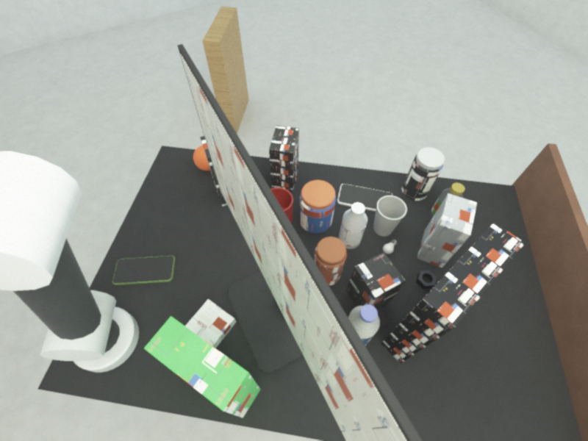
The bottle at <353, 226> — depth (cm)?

about 76.9 cm

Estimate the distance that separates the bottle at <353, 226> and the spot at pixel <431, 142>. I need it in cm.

about 172.3 cm

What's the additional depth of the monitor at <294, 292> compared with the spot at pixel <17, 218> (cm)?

about 11.0 cm

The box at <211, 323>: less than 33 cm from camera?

no

